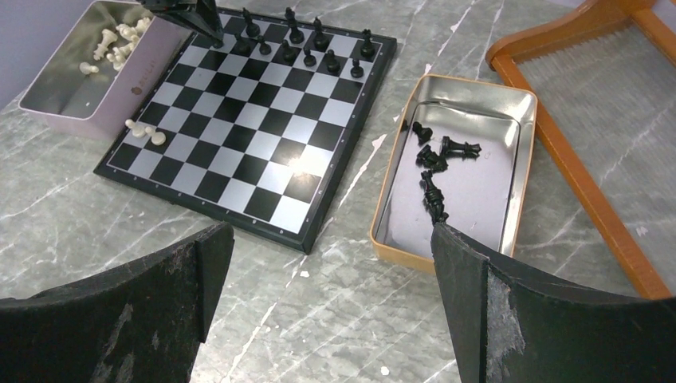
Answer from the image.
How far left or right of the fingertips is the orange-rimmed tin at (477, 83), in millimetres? 138 mm to the right, more or less.
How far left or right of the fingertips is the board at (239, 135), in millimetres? 115 mm to the left, more or less.
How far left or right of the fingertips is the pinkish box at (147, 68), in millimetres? 256 mm to the left, more or less.
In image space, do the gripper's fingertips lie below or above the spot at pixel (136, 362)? In the image, the gripper's fingertips are above the spot at pixel (136, 362).
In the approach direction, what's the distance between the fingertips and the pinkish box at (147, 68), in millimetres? It's 331 mm.
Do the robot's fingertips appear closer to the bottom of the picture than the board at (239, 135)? Yes.
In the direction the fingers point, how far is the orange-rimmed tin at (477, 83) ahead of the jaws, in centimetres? 22.2 cm forward.
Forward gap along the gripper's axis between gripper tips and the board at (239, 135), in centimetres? Estimated 22.1 cm.
